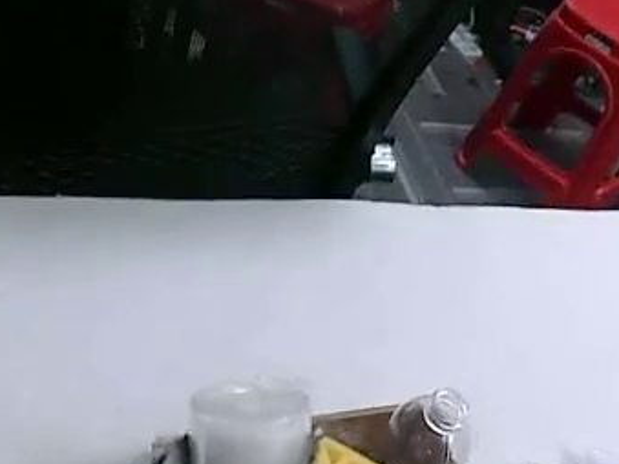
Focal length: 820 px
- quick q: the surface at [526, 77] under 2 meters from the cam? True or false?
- true
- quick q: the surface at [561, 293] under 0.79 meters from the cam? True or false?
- true
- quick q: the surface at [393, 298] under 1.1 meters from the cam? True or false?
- true
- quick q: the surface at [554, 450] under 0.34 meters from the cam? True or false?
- false
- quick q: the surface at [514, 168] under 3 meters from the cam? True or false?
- true
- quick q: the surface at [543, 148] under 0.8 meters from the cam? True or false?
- false
